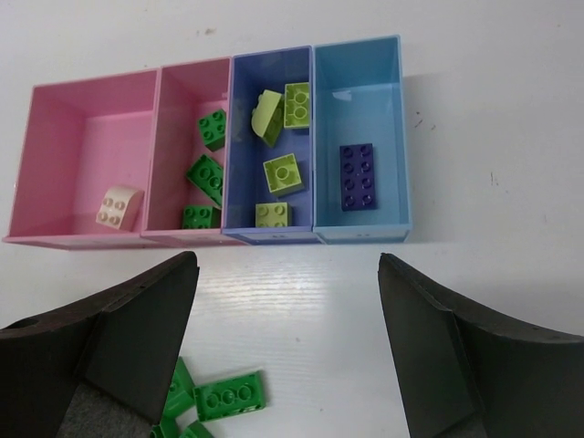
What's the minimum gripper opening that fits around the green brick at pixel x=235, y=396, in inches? 1.2 inches.
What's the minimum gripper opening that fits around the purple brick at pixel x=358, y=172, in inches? 1.2 inches.
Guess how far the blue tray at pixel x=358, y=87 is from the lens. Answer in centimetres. 36.7 centimetres.
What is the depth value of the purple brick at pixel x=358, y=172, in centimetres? 33.9 centimetres.
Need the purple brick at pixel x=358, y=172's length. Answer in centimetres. 6.2 centimetres.
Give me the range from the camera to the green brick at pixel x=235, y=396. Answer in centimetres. 32.1 centimetres.
